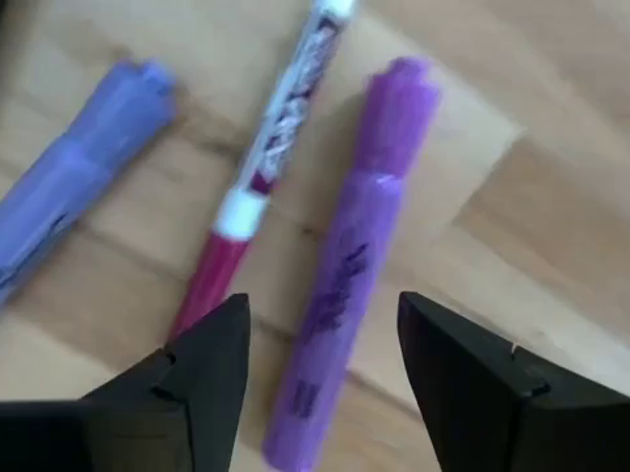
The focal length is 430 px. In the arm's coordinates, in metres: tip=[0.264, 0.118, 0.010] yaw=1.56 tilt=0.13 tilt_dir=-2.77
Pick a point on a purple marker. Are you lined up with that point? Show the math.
Purple marker: pixel (349, 302)
Where the gripper would land: (324, 303)
Gap right in the image ≈ 0.007 m
Gap up in the image ≈ 0.001 m
Image right, in the arm's axes = (cos(yaw), sin(yaw)) = (cos(1.56), sin(1.56)) = (0.011, 1.000)
Image up, in the arm's axes = (-sin(yaw), cos(yaw)) = (-1.000, 0.011)
Move = gap right * image right + gap up * image up = 0.007 * (0.011, 1.000) + 0.001 * (-1.000, 0.011) = (-0.001, 0.007) m
New position = tip + move = (0.264, 0.118) + (-0.001, 0.007) = (0.263, 0.125) m
Distance to move = sqrt((-0.001)^2 + 0.007^2) = 0.007 m
Lined up (within 0.02 m)? 0.007 < 0.02, so yes
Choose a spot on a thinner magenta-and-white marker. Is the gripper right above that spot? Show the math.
Thinner magenta-and-white marker: pixel (261, 185)
Where the gripper would land: (324, 303)
Gap right in the image ≈ -0.016 m
Gap up in the image ≈ 0.031 m
Image right, in the arm's axes = (cos(yaw), sin(yaw)) = (cos(1.56), sin(1.56)) = (0.011, 1.000)
Image up, in the arm's axes = (-sin(yaw), cos(yaw)) = (-1.000, 0.011)
Move = gap right * image right + gap up * image up = -0.016 * (0.011, 1.000) + 0.031 * (-1.000, 0.011) = (-0.031, -0.016) m
New position = tip + move = (0.264, 0.118) + (-0.031, -0.016) = (0.233, 0.102) m
Distance to move = sqrt((-0.031)^2 + (-0.016)^2) = 0.035 m
Lined up (within 0.02 m)? 0.035 >= 0.02, so no
